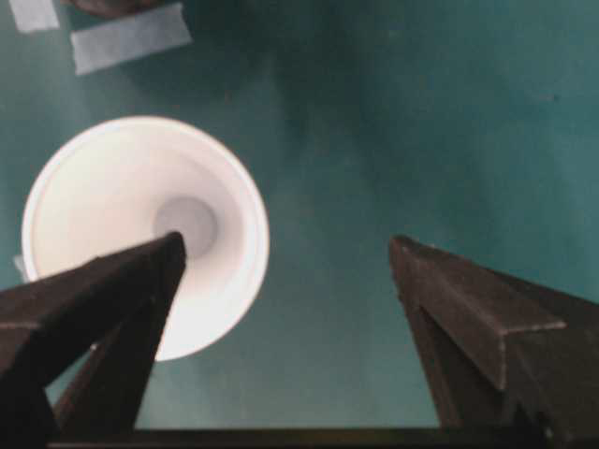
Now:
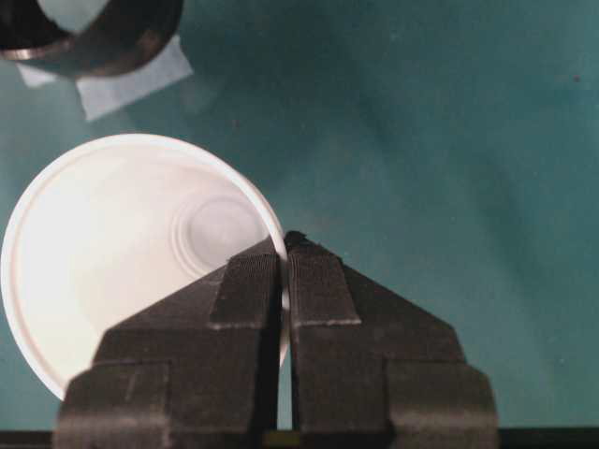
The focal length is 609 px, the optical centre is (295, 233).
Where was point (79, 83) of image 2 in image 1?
[72, 36]
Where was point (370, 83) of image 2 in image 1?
[364, 76]
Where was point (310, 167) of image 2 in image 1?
[296, 150]
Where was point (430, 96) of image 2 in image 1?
[419, 96]
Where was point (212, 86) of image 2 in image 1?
[209, 56]
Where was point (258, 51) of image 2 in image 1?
[259, 29]
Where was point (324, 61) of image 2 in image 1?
[322, 47]
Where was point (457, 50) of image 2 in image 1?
[450, 55]
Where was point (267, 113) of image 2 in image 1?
[260, 91]
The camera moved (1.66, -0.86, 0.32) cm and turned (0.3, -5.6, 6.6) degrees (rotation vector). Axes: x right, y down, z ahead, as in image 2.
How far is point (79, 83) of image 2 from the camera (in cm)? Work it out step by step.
Match in image 1: (72, 36)
Lens distortion: small
With the camera's turn undone = (72, 36) rotated by (-0.3, 5.6, -6.6) degrees = (118, 68)
Parallax in x = 118 - 79 = 39 px
Pixels from centre = 118 - 295 = -177 px
Depth = (focal length * move right - pixels from centre * move ahead) / parallax = (609 * 1.66 - (-177) * 0.32) / 39 = (1010.94 - (-56.64)) / 39 = 1067.58 / 39 = 27.4 cm
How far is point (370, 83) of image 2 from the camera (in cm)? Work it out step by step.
Match in image 1: (364, 76)
Lens distortion: small
With the camera's turn undone = (364, 76) rotated by (-0.3, 5.6, -6.6) degrees = (406, 67)
Parallax in x = 406 - 370 = 36 px
Pixels from centre = 406 - 295 = 111 px
Depth = (focal length * move right - pixels from centre * move ahead) / parallax = (609 * 1.66 - 111 * 0.32) / 36 = (1010.94 - 35.52) / 36 = 975.42 / 36 = 27.1 cm
